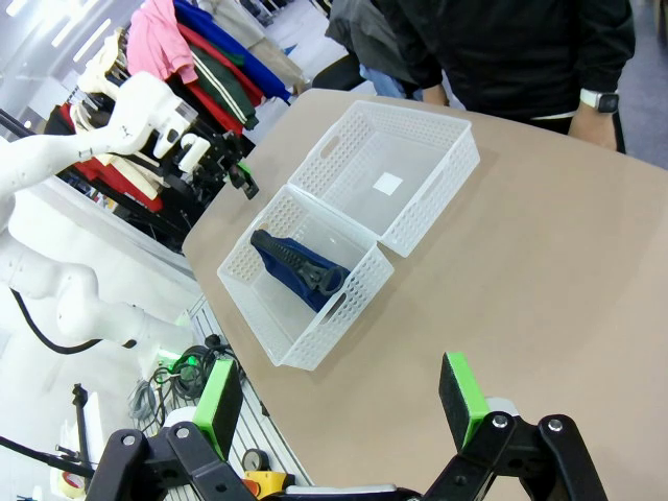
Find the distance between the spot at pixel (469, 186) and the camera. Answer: 20.7 in
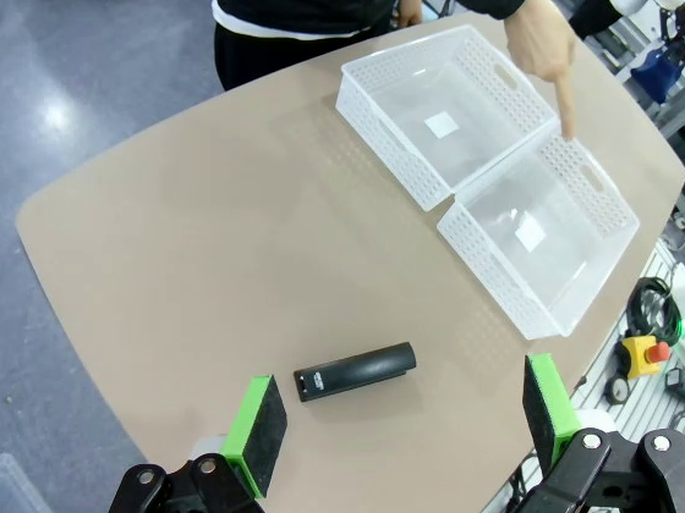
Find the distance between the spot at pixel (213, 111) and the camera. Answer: 20.9 in
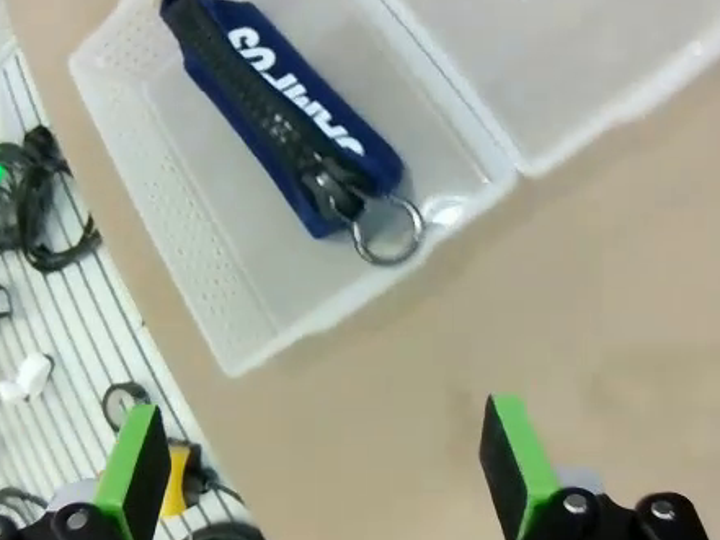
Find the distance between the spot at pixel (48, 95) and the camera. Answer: 20.2 in
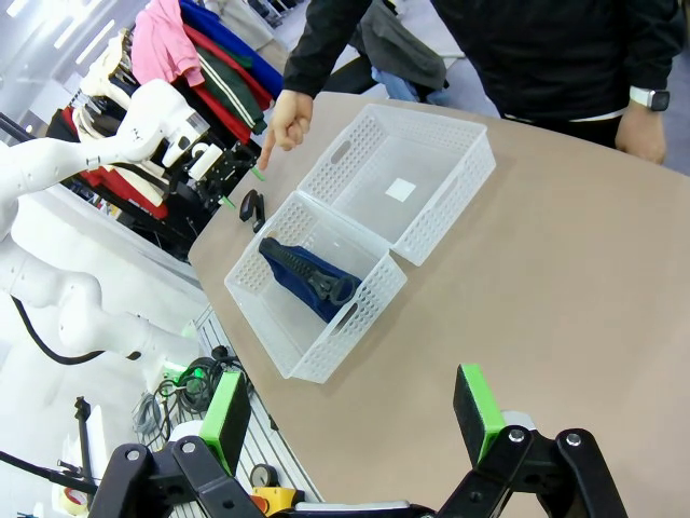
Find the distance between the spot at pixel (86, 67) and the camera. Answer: 160.1 in
